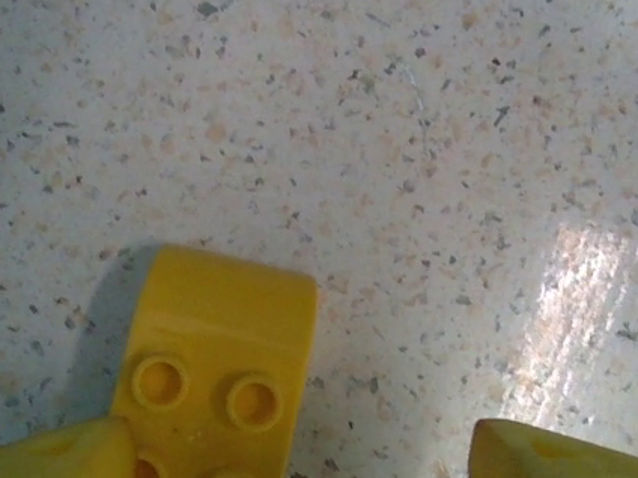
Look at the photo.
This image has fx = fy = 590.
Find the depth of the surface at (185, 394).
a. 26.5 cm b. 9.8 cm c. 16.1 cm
b
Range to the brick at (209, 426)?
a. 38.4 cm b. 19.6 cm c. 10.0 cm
c
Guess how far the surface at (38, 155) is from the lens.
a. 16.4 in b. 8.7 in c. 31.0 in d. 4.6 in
d
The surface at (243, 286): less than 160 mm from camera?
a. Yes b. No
a
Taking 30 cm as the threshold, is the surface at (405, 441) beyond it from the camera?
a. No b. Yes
a
